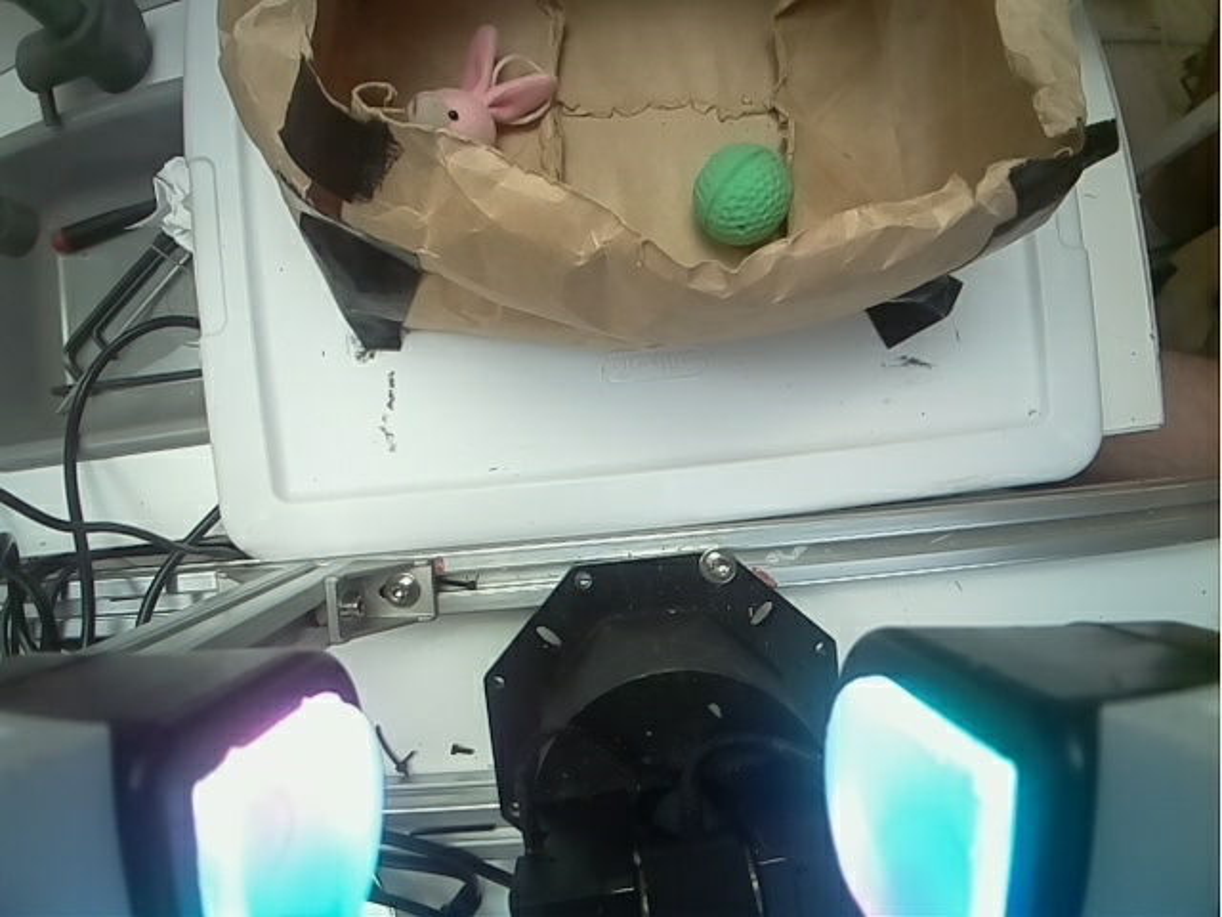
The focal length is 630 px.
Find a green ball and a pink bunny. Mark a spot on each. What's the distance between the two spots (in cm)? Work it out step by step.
Green ball: at (745, 186), depth ≈ 24.8 cm
Pink bunny: at (485, 104), depth ≈ 26.6 cm
Gap in the image plane ≈ 11.6 cm
Depth gap = 26.6 - 24.8 = 1.8 cm
Distance = sqrt(gap in the image plane^2 + depth gap^2) = sqrt(11.6^2 + 1.8^2) = 11.7 cm
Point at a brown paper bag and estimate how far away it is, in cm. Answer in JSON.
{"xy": [905, 109], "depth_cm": 27.4}
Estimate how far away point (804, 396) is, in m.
0.284
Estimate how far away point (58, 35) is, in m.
0.269
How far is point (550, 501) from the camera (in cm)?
28.6
